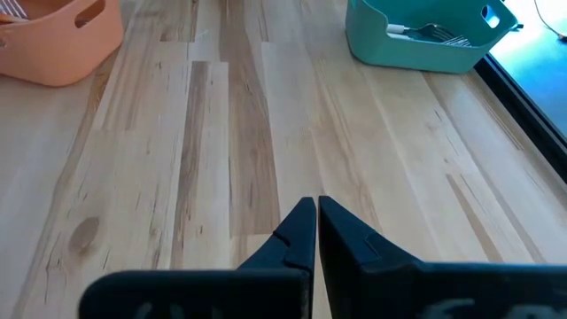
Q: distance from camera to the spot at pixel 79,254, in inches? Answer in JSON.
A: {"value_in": 8.3}
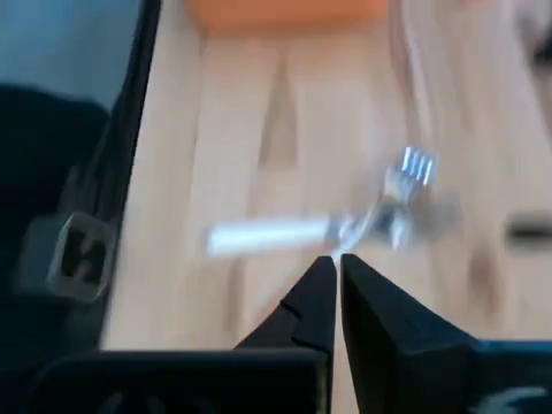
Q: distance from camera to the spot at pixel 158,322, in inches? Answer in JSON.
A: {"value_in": 10.1}
